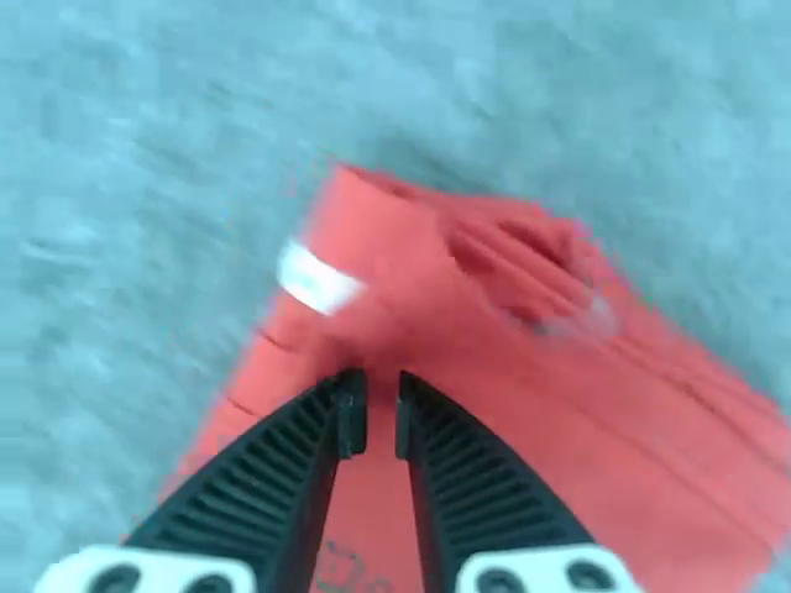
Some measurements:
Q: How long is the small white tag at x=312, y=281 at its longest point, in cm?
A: Approx. 1.9 cm.
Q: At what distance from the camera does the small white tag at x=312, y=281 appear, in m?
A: Approx. 0.130 m.
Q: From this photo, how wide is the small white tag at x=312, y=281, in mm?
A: Approx. 11 mm.
